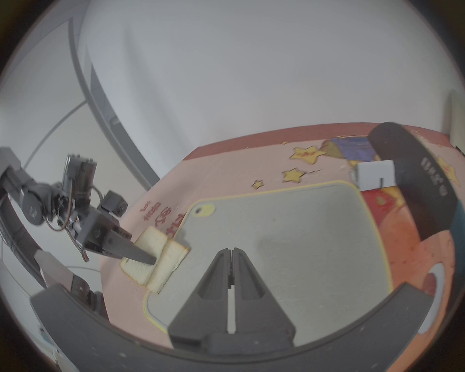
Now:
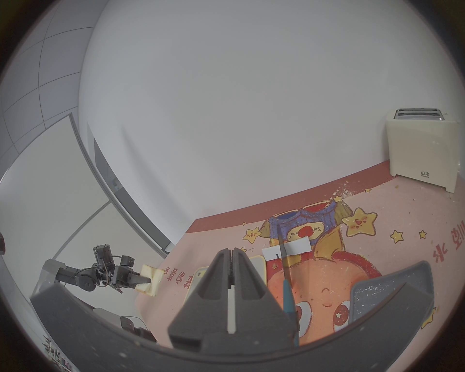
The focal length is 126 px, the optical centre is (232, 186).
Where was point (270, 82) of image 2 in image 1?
out of view
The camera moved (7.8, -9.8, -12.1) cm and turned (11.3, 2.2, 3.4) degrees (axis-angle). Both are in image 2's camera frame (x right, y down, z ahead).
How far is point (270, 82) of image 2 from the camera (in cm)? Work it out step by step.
Same point in image 1: out of view, so can't triangulate
Estimated depth ≈ 28.7 cm
